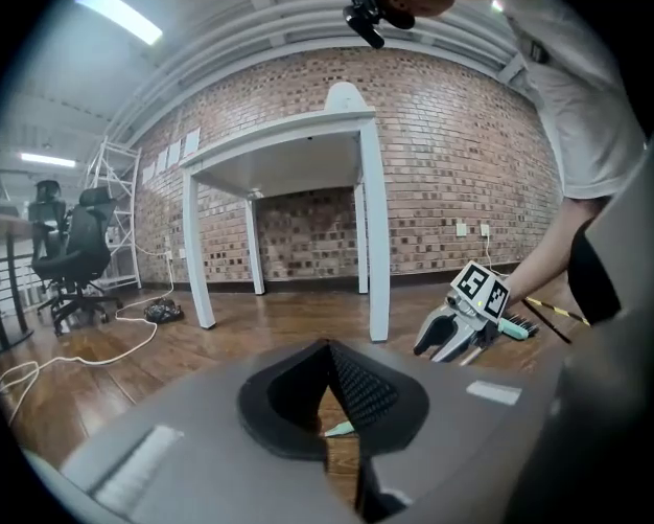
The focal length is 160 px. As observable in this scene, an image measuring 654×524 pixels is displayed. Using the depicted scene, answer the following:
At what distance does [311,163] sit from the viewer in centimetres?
63.1

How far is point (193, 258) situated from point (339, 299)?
766 millimetres

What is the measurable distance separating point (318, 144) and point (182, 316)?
1111mm

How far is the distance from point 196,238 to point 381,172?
2.473 ft

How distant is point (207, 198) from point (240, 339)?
1229mm

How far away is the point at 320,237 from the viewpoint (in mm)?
1057

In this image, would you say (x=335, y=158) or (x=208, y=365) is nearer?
(x=208, y=365)

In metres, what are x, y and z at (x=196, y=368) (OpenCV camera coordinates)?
(-0.397, 0.327, 0.345)

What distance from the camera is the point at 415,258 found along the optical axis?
3.327ft

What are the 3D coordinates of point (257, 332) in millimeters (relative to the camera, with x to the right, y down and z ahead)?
(-287, 290, 591)

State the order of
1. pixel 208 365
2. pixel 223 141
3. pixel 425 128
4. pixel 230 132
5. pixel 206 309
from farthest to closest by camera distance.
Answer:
pixel 230 132 → pixel 425 128 → pixel 206 309 → pixel 223 141 → pixel 208 365

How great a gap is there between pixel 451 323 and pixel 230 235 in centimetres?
136.6

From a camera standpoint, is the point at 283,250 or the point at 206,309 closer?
the point at 206,309

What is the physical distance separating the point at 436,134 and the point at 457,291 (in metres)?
1.371

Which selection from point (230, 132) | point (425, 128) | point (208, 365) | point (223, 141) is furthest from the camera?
point (230, 132)

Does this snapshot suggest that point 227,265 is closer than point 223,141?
No

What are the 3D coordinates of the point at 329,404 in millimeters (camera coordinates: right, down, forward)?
(6, 306, 272)

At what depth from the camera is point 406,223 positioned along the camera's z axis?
3.257ft

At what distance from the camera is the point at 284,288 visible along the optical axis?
1.117m

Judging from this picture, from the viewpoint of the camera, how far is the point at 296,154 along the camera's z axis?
532 mm

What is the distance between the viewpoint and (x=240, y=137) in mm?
427

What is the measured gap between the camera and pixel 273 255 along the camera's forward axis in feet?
3.618

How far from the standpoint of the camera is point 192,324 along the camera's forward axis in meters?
0.618
